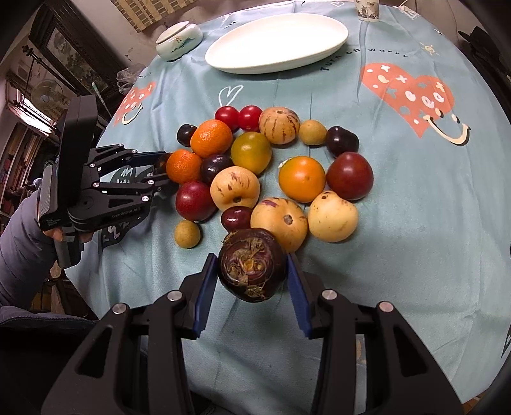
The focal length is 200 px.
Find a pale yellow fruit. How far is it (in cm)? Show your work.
Pixel: (187, 232)
Edges: (174, 230), (200, 239)
Size in pixels = √((200 − 174)² + (239 − 230)²) = 28 px
Real size ≈ 2.7 cm
Distance from the camera = focal length × real size ÷ size in pixels = 200 × 2.7 ÷ 28 = 19.3 cm
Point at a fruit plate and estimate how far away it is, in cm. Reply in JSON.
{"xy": [277, 41], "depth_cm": 26.5}
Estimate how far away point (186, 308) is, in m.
0.073
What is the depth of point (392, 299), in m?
0.117
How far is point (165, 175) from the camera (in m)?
0.205
